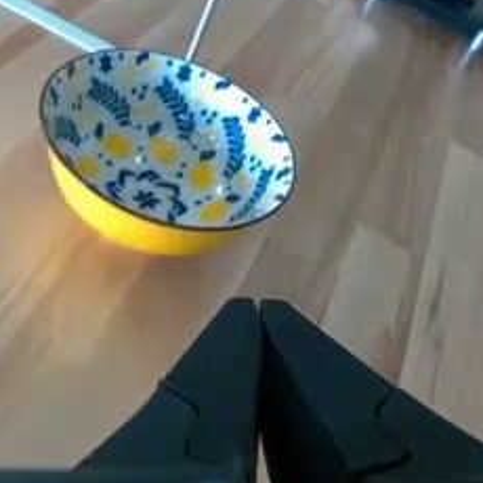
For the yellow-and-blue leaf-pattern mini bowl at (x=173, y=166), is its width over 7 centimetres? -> yes
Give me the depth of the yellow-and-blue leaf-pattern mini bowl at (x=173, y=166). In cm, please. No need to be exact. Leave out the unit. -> 36
